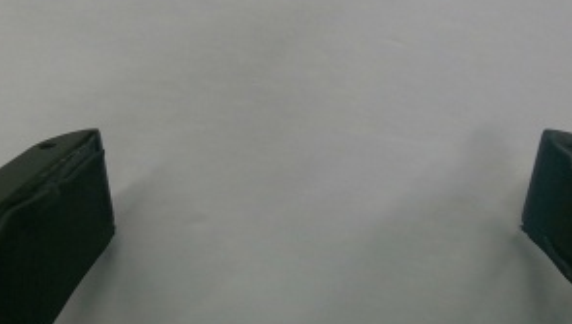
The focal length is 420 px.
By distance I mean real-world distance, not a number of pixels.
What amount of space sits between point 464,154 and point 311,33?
5.3cm

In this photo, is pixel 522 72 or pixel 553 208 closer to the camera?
pixel 553 208

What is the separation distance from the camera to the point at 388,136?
10.9cm

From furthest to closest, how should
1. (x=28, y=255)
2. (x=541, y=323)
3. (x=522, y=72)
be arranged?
(x=522, y=72) > (x=541, y=323) > (x=28, y=255)

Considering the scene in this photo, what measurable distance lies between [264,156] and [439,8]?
0.227ft

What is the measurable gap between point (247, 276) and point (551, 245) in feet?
0.206

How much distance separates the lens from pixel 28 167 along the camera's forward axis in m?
0.069

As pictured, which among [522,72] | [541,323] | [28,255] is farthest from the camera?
[522,72]

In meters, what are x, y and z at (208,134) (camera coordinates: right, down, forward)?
(-0.020, -0.007, 0.109)

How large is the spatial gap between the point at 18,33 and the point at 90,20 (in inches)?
0.80

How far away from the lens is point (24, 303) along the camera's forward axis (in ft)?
0.206

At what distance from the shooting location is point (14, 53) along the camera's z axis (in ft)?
0.386

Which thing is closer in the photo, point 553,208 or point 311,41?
point 553,208

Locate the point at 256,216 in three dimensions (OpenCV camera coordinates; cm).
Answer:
(-0.7, 1.3, 10.2)

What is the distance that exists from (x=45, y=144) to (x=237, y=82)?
51mm

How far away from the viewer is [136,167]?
4.17 inches

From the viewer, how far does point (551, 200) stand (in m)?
0.078

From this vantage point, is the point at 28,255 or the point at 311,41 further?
the point at 311,41

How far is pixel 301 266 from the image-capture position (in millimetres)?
98

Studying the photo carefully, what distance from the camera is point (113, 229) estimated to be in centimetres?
9.8

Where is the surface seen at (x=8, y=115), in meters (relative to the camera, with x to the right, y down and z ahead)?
(-0.073, -0.012, 0.111)

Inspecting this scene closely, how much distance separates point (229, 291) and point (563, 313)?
75 mm

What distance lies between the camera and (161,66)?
11.6 centimetres
